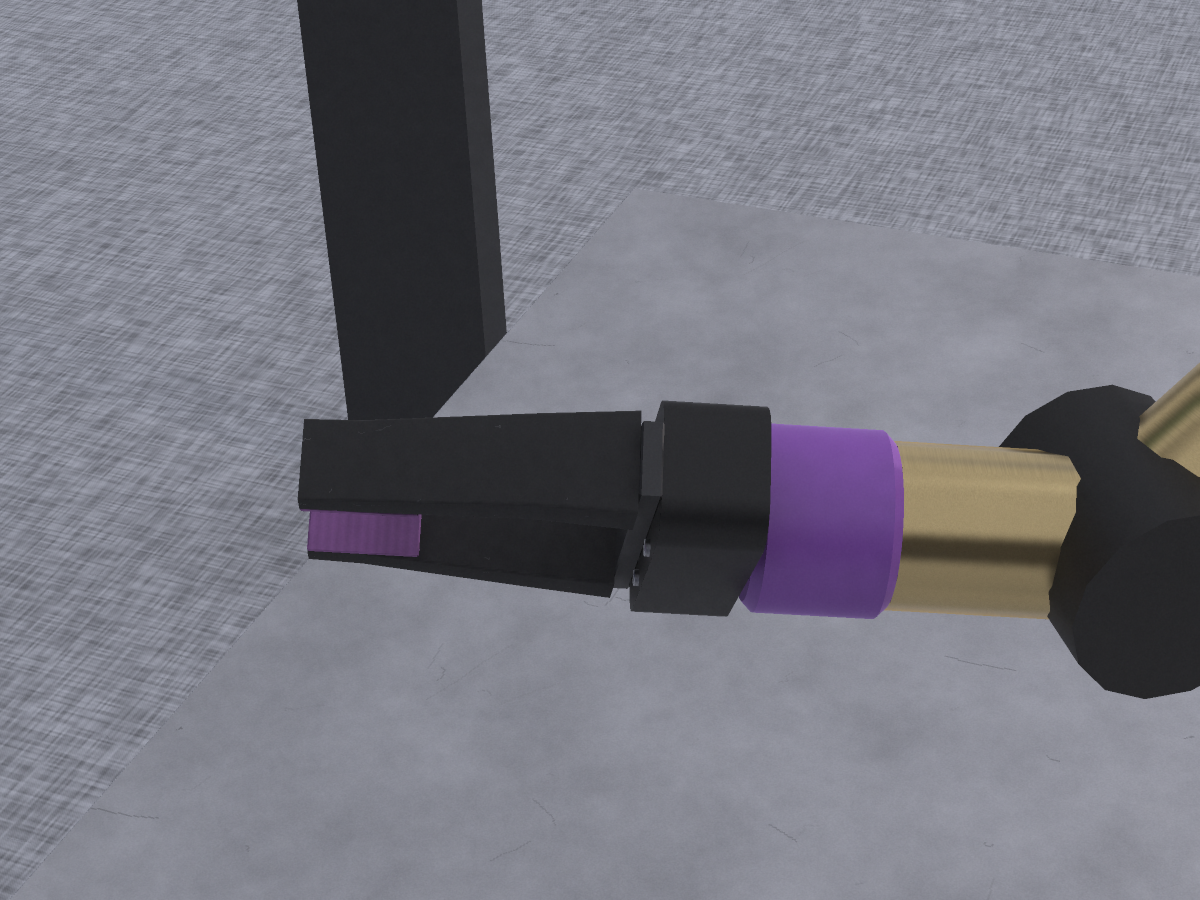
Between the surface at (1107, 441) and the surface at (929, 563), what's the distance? approx. 63 mm
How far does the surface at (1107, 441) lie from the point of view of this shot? approx. 651 mm
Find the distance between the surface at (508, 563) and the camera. approx. 679 mm
